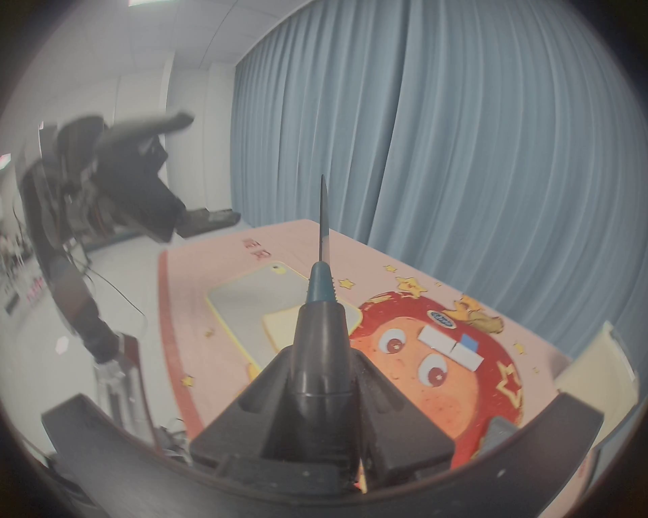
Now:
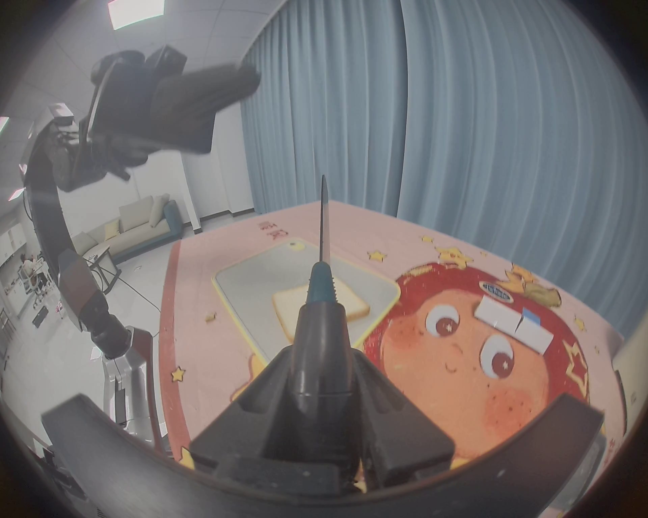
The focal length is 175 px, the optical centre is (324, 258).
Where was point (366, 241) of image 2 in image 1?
[338, 269]
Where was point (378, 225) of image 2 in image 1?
[350, 253]
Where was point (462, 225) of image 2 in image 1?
[428, 251]
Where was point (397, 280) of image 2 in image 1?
[360, 307]
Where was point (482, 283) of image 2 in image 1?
[430, 312]
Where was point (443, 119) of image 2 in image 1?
[421, 155]
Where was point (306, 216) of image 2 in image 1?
[287, 237]
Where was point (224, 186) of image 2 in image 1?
[204, 186]
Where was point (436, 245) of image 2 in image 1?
[397, 275]
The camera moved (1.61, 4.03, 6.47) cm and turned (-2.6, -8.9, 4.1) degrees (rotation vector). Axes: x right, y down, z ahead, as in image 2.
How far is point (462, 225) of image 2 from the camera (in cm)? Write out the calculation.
Match in image 1: (428, 251)
Lens distortion: too large to triangulate
Estimated depth ≈ 74.5 cm
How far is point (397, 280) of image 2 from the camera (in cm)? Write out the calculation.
Match in image 1: (360, 307)
Lens distortion: small
Corrected for the turn = (360, 307) rotated by (2.6, 8.9, -4.1) degrees = (392, 297)
Shift in y = 297 - 280 = 17 px
Pixels from centre = 297 - 258 = 39 px
Depth = (focal length × move down - pixels from centre × move ahead) / shift = (175 × 4.03 - 39 × 6.47) / 17 = (705.25 - 252.33) / 17 = 452.92 / 17 = 26.6 cm
